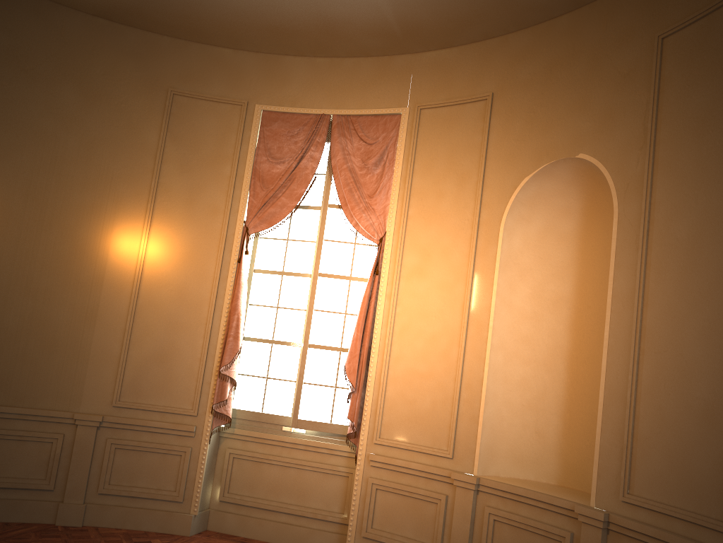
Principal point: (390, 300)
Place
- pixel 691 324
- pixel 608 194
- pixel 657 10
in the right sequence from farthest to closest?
pixel 608 194, pixel 657 10, pixel 691 324

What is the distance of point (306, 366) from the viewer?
5.36 metres

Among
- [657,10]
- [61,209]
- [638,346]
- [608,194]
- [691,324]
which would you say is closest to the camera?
[691,324]

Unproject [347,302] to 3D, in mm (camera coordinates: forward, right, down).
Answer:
(5409, -375, 15)

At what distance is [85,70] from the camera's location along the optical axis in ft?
17.7

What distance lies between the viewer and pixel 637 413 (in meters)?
3.55

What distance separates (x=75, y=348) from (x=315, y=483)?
229 cm

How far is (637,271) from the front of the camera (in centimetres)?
369

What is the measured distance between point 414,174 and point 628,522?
10.0 ft

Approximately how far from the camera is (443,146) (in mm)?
5092

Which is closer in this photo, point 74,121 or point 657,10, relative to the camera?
point 657,10

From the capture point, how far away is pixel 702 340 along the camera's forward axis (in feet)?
10.6

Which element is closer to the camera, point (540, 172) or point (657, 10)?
point (657, 10)

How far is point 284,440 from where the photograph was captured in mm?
5364

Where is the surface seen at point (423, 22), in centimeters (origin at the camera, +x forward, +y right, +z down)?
(492, 26, -218)

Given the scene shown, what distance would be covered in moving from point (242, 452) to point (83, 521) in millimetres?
1340

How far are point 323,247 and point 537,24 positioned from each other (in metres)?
2.47

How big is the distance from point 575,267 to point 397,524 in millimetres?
2341

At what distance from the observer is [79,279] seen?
5.25 meters

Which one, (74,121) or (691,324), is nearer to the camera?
(691,324)

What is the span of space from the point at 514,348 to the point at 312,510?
219 cm

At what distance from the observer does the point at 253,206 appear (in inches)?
218

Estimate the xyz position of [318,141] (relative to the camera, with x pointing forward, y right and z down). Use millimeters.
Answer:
(5528, -639, -1399)
